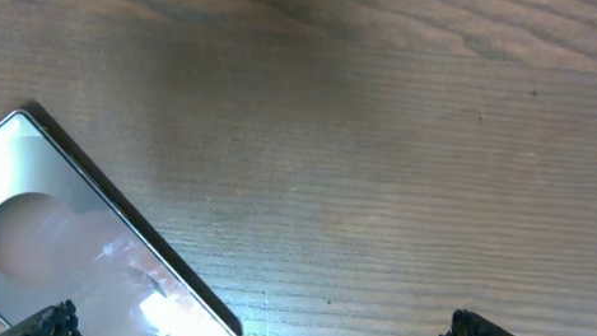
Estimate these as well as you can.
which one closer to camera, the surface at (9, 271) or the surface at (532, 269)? The surface at (9, 271).
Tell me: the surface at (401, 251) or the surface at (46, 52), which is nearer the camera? The surface at (46, 52).
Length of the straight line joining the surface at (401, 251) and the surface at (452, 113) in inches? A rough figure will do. 3in.
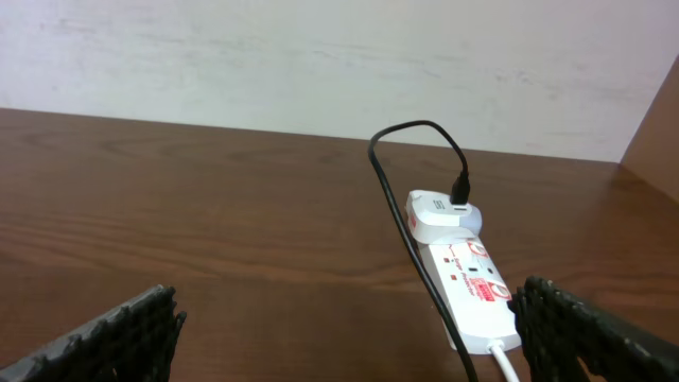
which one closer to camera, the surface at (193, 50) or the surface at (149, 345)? The surface at (149, 345).
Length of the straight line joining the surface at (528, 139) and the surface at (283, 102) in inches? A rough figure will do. 18in.
